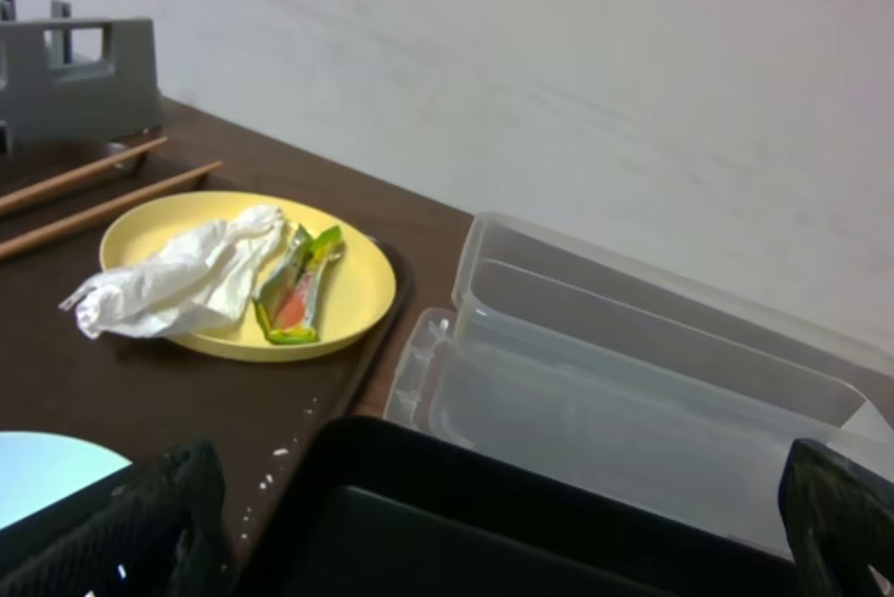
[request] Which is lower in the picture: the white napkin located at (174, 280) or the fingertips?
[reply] The fingertips
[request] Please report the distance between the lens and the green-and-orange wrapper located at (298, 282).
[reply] 38.9 centimeters
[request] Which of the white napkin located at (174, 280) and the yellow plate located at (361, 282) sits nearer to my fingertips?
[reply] The white napkin
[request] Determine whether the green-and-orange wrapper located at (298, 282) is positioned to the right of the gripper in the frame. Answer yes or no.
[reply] No
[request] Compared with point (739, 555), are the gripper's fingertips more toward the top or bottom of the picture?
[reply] Top
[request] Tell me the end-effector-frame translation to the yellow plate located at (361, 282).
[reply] 10.0 centimeters to the left / 10.6 centimeters down / 30.9 centimeters forward
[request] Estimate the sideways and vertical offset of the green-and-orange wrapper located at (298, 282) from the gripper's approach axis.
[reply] 13.6 centimeters to the left / 9.3 centimeters down
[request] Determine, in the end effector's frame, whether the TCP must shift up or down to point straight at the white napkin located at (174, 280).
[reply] Down
